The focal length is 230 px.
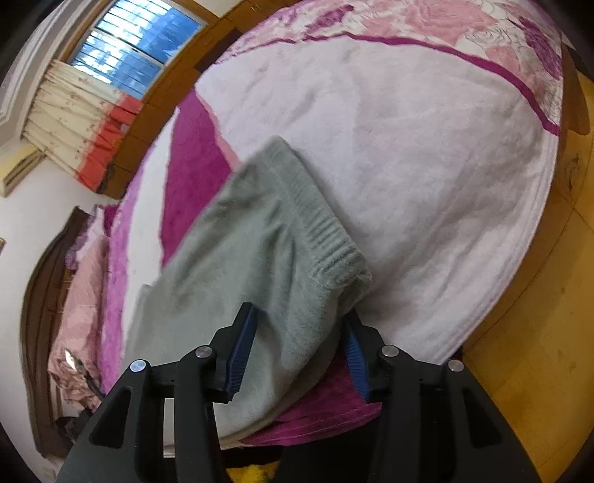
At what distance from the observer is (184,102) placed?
99.9cm

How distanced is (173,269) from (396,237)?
0.624 ft

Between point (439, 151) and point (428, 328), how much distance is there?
92 mm

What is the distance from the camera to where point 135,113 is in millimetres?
1692

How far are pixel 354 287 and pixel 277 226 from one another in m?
0.055

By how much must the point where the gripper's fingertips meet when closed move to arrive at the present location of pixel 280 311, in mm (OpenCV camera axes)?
(-9, -5, -16)

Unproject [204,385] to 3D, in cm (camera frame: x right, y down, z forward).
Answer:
(-3.1, 4.5, 6.1)

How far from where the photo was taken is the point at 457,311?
8.5cm

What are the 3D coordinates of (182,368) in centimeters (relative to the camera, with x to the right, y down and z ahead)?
(-4.0, 4.1, 6.4)

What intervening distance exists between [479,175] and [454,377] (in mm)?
97

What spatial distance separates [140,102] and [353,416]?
292.9cm

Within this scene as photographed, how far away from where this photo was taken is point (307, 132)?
162 mm

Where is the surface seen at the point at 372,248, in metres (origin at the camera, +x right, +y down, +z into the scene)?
(0.038, 0.000, 0.110)

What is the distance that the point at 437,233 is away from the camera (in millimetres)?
96

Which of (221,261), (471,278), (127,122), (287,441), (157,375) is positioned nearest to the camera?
(157,375)

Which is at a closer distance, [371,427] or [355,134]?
[371,427]

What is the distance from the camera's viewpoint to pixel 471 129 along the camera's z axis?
8.7 cm

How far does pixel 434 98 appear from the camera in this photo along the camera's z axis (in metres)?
0.102

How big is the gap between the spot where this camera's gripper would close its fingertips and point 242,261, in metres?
0.050

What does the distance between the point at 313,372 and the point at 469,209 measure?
4.57 inches

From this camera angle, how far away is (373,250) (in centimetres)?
10.9

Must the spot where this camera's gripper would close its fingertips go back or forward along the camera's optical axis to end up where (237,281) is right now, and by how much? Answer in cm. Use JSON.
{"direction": "forward", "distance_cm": 2.0}

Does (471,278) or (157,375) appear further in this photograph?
(471,278)

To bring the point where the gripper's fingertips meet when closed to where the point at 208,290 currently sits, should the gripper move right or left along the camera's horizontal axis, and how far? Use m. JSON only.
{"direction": "left", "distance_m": 0.071}

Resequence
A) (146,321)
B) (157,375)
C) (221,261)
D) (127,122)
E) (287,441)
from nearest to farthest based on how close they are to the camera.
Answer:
(157,375) < (287,441) < (221,261) < (146,321) < (127,122)

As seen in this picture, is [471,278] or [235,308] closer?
[471,278]

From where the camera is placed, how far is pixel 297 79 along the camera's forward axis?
0.665 ft
